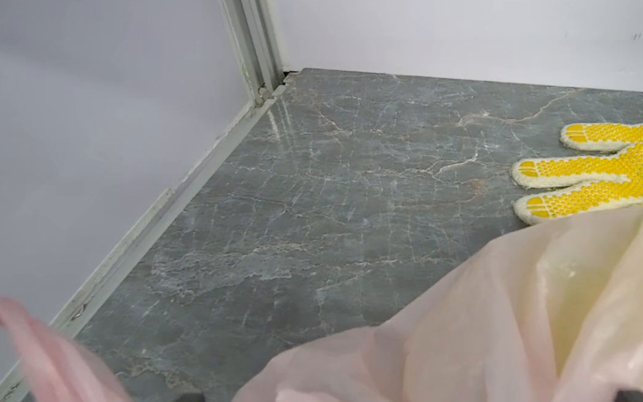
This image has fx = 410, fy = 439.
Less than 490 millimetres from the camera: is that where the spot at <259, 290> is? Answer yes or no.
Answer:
yes
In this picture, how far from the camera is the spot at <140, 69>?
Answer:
396 millimetres
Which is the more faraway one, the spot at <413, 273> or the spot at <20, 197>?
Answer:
the spot at <20, 197>
